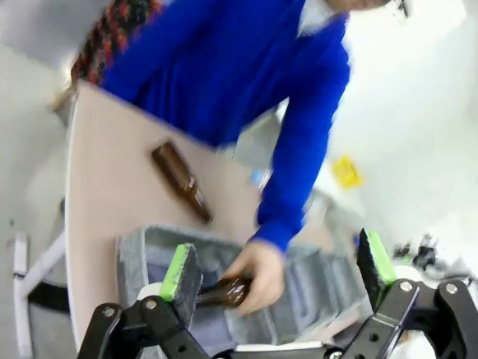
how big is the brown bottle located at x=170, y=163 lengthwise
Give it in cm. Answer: about 19.0 cm
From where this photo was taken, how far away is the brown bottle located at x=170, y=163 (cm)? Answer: about 59.8 cm
